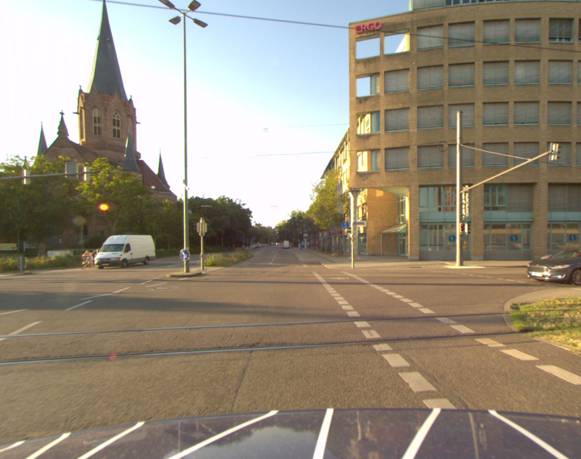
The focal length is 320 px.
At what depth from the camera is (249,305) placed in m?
9.12

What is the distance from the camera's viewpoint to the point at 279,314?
25.5ft

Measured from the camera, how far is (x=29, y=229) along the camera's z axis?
165 feet

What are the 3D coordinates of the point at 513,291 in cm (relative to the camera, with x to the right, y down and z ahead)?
(735, 201, 934)

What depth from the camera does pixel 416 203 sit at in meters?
27.1

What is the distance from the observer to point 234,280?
15.9 metres

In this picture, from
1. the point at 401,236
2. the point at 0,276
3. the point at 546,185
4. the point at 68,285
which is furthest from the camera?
the point at 401,236

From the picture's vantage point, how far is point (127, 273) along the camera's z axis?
21.6 metres

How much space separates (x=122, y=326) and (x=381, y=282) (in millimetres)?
9282

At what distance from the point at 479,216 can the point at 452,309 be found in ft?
75.2

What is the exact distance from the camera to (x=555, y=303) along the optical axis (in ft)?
23.5

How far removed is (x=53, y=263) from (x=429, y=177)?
114 ft

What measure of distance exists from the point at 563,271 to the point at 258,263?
23.5m

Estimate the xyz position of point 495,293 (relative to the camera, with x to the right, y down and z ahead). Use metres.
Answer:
(6.42, 1.97, 8.93)

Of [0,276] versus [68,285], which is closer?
[68,285]

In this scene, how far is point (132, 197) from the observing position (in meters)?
42.7

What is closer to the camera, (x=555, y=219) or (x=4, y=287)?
(x=4, y=287)

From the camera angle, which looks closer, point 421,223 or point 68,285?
point 68,285

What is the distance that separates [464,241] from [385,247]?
12568 mm

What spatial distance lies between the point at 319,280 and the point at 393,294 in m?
5.87

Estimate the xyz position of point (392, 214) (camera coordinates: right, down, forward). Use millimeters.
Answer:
(13246, -1880, 38812)

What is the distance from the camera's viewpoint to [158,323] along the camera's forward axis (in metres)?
7.26

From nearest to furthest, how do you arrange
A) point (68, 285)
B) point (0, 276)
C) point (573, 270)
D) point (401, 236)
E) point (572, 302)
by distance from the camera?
point (572, 302) → point (573, 270) → point (68, 285) → point (0, 276) → point (401, 236)
